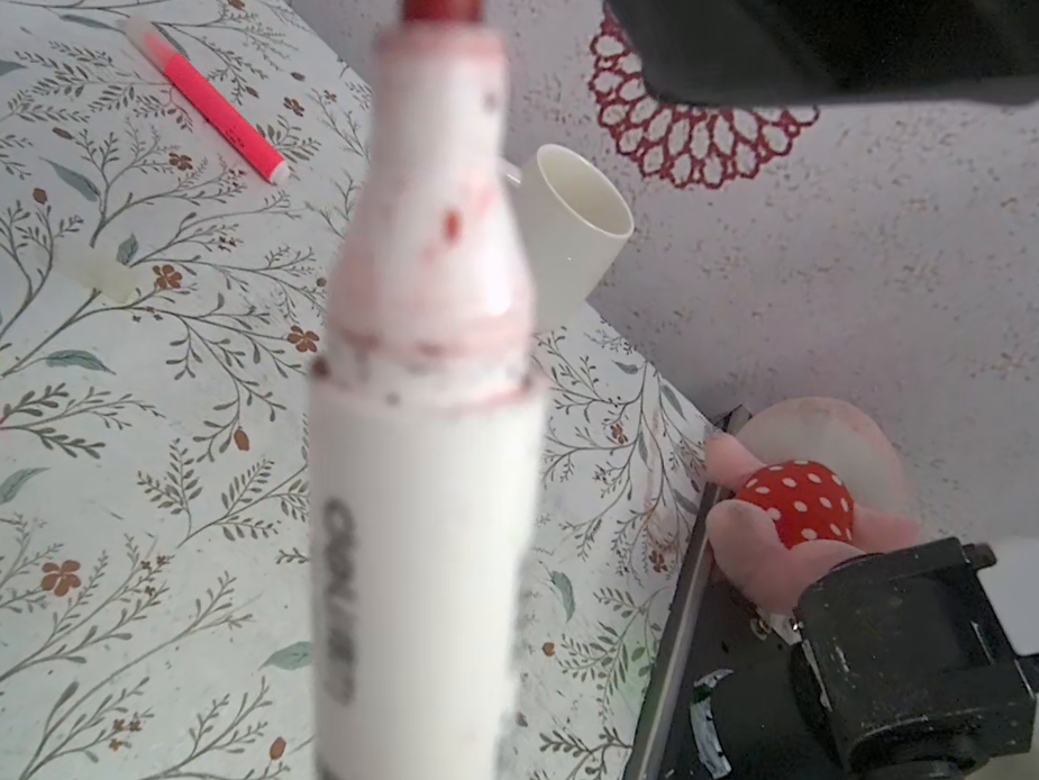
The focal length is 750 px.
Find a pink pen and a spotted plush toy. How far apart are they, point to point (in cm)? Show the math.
Pink pen: pixel (215, 105), depth: about 46.6 cm
Spotted plush toy: pixel (794, 505), depth: about 47.8 cm
Difference across the image: about 43.1 cm
Depth difference = 47.8 - 46.6 = 1.2 cm
Total distance = sqrt(difference across the image^2 + depth difference^2) = sqrt(43.1^2 + 1.2^2) = 43.1 cm
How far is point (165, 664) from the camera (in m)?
0.282
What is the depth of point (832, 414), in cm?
53.0
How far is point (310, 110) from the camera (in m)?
0.542
